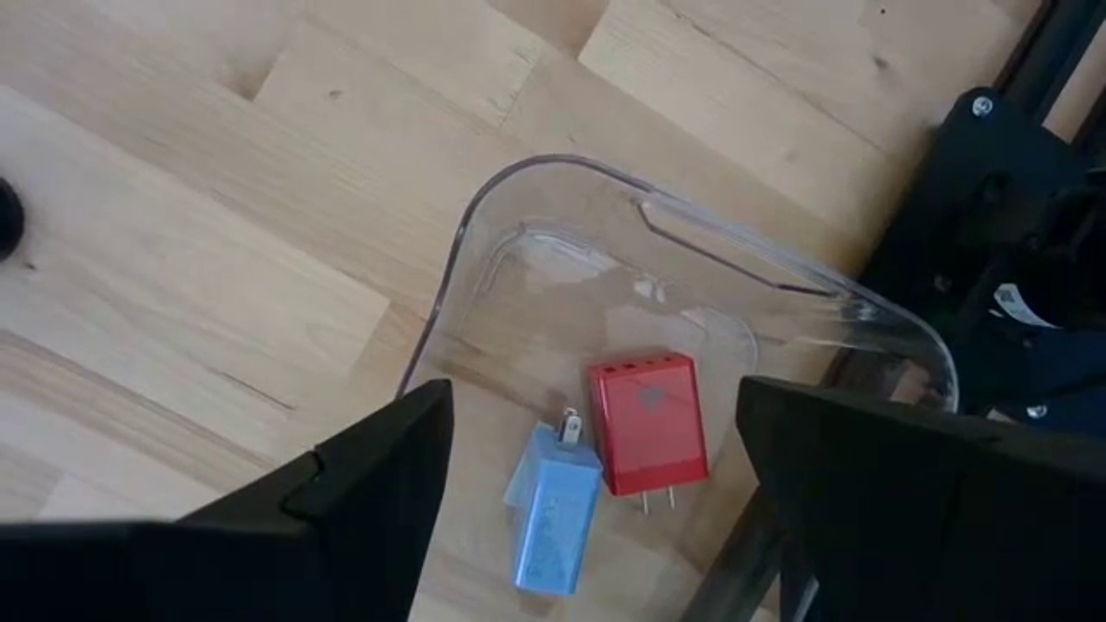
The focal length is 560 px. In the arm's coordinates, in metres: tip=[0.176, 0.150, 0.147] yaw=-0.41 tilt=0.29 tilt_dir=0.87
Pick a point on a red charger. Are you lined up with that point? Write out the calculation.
Red charger: pixel (648, 424)
Spot straight below the gripper: (546, 318)
Offset right in the picture ~ 0.045 m
Offset up in the picture ~ -0.046 m
Picture right, in the arm's axes = (cos(yaw), sin(yaw)) = (cos(-0.41), sin(-0.41)) = (0.917, -0.399)
Picture up, in the arm's axes = (-sin(yaw), cos(yaw)) = (0.399, 0.917)
Move = offset right * picture right + offset up * picture up = 0.045 * (0.917, -0.399) + (-0.046) * (0.399, 0.917) = (0.023, -0.060) m
New position = tip + move = (0.176, 0.150) + (0.023, -0.060) = (0.199, 0.090) m
Distance to move = sqrt(0.023**2 + (-0.060)**2) = 0.064 m
Lined up (within 0.02 m)? 0.064 >= 0.02, so no
